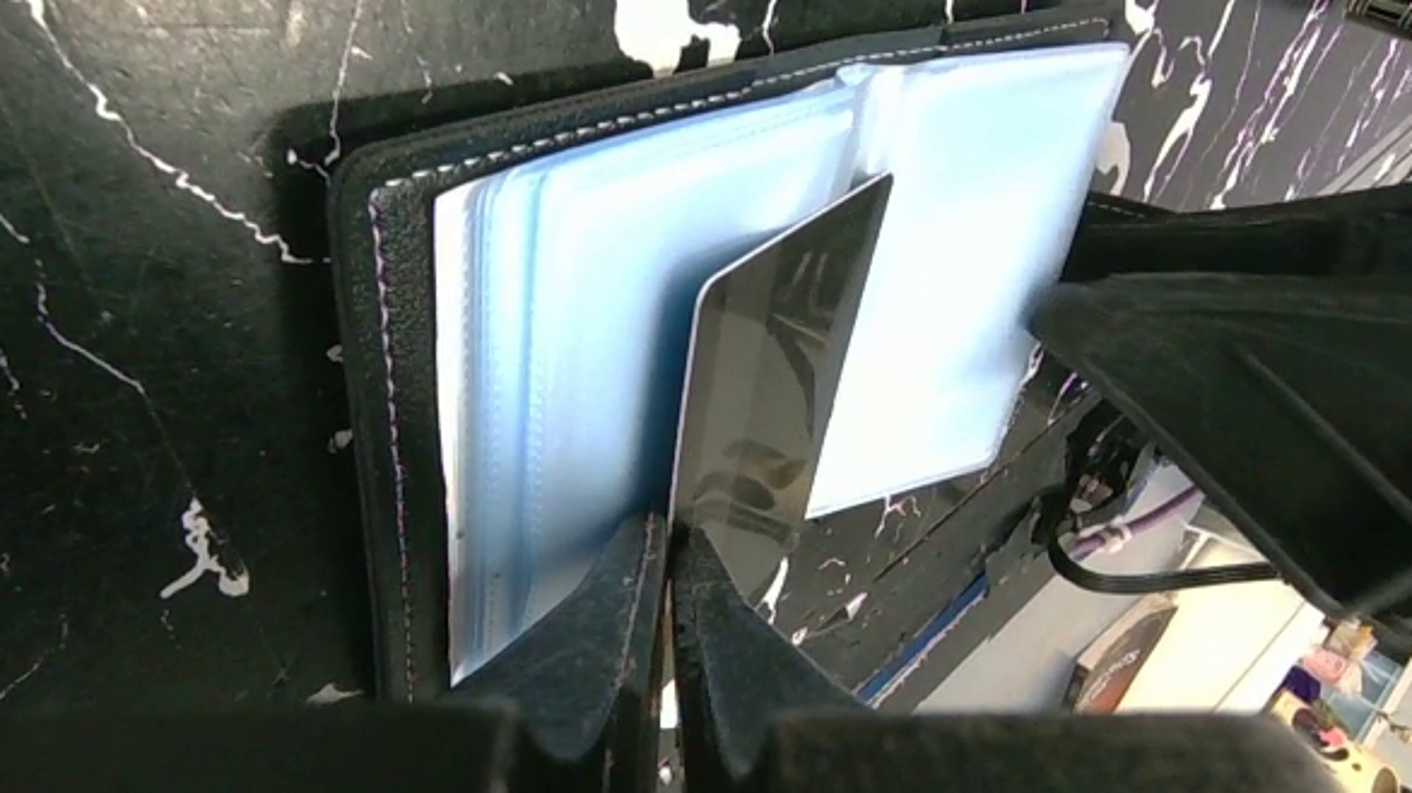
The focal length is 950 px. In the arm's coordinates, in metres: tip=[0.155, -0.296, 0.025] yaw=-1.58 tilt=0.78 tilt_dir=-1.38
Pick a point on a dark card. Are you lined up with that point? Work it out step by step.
Dark card: pixel (769, 394)
Where the gripper would land if lowered straight down: (617, 503)
Offset right in the picture ≈ 0.023 m
Offset up in the picture ≈ 0.018 m
Picture right, in the arm's axes = (cos(yaw), sin(yaw)) = (cos(-1.58), sin(-1.58)) = (-0.009, -1.000)
Picture up, in the arm's axes = (-sin(yaw), cos(yaw)) = (1.000, -0.009)
Move = offset right × picture right + offset up × picture up = 0.023 × (-0.009, -1.000) + 0.018 × (1.000, -0.009) = (0.018, -0.023) m
Target = tip + move = (0.155, -0.296) + (0.018, -0.023) = (0.173, -0.319) m
Distance to move = √(0.018² + (-0.023)²) = 0.029 m
Lined up (within 0.02 m)? 0.029 ≥ 0.02, so no
